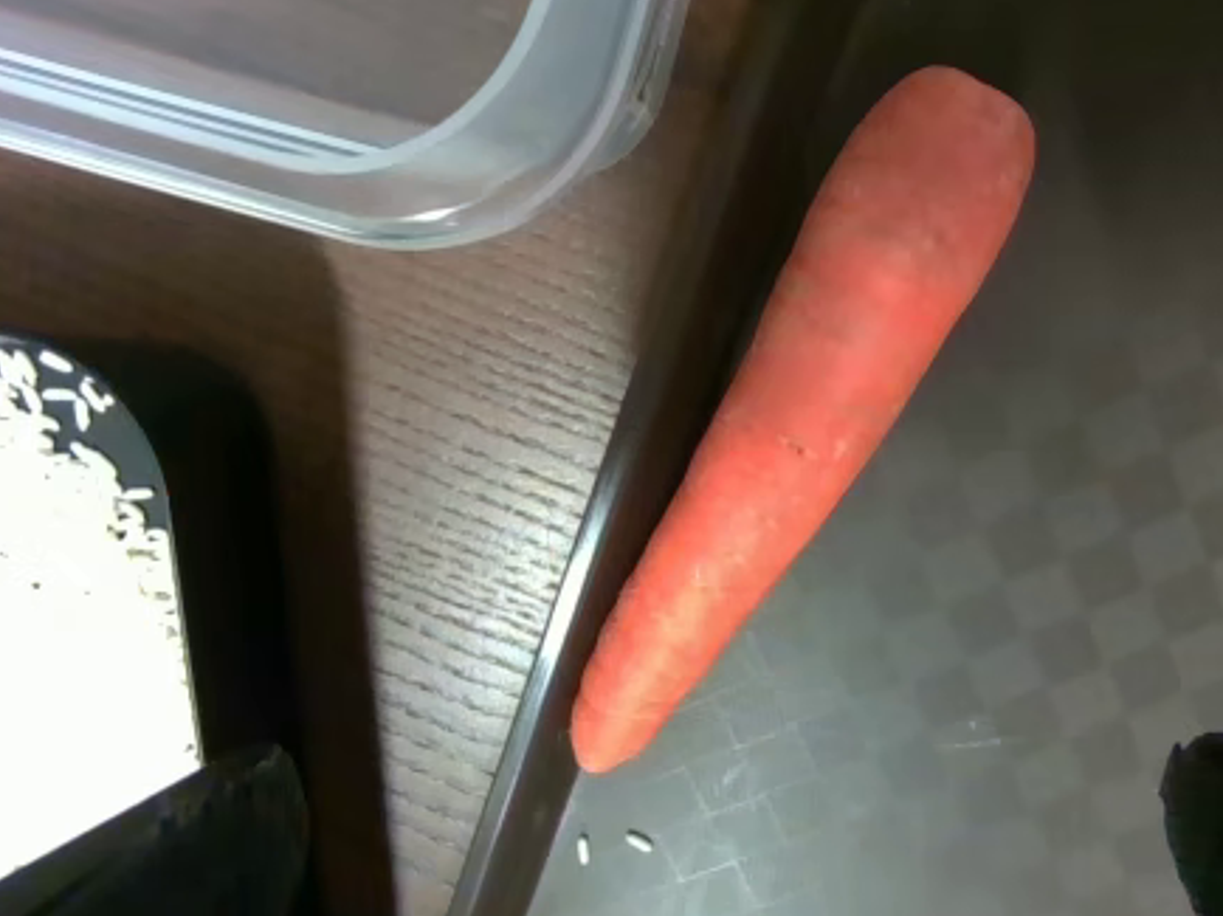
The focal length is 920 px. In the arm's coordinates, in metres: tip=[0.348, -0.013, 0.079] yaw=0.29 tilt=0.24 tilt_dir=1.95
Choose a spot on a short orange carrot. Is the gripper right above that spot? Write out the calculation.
Short orange carrot: at (914, 209)
Where the gripper would land: (739, 581)
Offset right in the picture ~ 0.026 m
Offset up in the picture ~ 0.061 m
Picture right, in the arm's axes = (cos(yaw), sin(yaw)) = (cos(0.29), sin(0.29)) = (0.958, 0.286)
Picture up, in the arm's axes = (-sin(yaw), cos(yaw)) = (-0.286, 0.958)
Move = offset right * picture right + offset up * picture up = 0.026 * (0.958, 0.286) + 0.061 * (-0.286, 0.958) = (0.007, 0.066) m
Goal = tip + move = (0.348, -0.013) + (0.007, 0.066) = (0.355, 0.053) m
Distance to move = sqrt(0.007**2 + 0.066**2) = 0.066 m
Lined up (within 0.02 m)? 0.066 >= 0.02, so no
